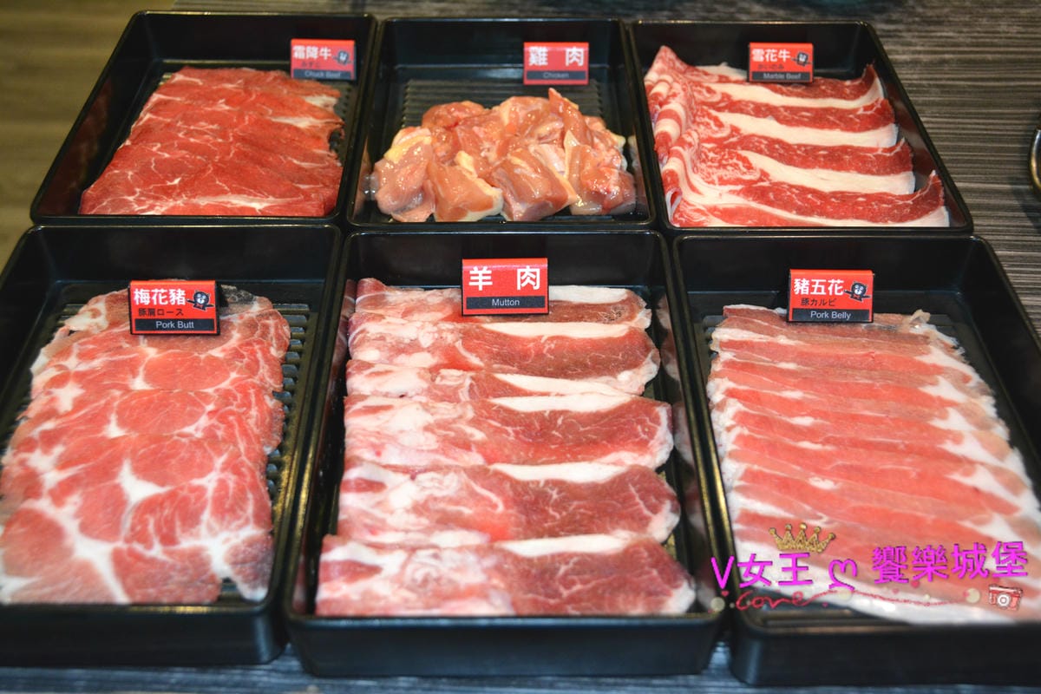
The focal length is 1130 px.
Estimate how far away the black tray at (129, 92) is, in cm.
81.0
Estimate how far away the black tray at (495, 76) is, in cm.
80.9
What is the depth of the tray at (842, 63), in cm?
80.9
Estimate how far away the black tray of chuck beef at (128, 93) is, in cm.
81.0
